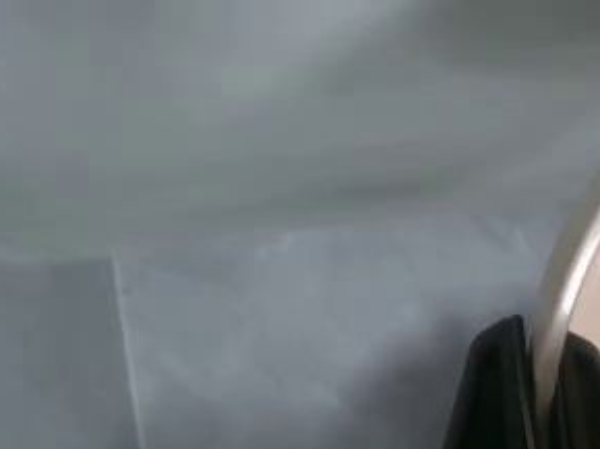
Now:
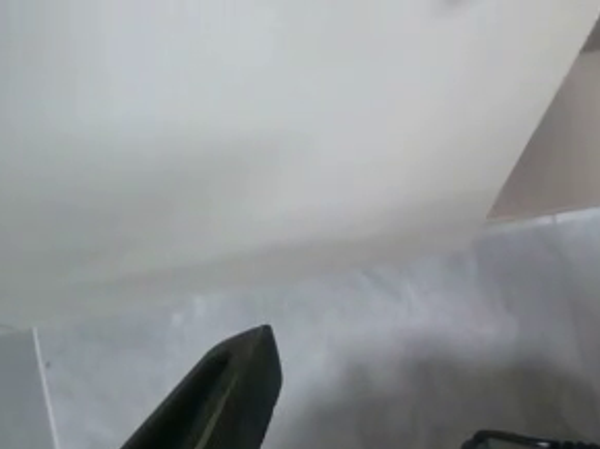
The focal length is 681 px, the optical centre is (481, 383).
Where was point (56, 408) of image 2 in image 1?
[133, 339]
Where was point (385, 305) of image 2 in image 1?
[492, 257]
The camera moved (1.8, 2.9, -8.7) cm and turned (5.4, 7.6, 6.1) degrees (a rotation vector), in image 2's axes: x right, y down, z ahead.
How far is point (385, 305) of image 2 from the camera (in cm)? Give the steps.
Match in image 1: (492, 257)
Lens distortion: small
Without the rotation = (492, 257) rotated by (-5.4, -7.6, -6.1) degrees = (392, 326)
Shift in y = 326 - 305 = 21 px
Pixels from centre = 326 - 383 = -57 px
Depth = (focal length × move down - pixels from centre × move ahead) / shift = (681 × 2.9 - (-57) × (-8.7)) / 21 = (1974.9 - 495.9) / 21 = 1479 / 21 = 70.4 cm
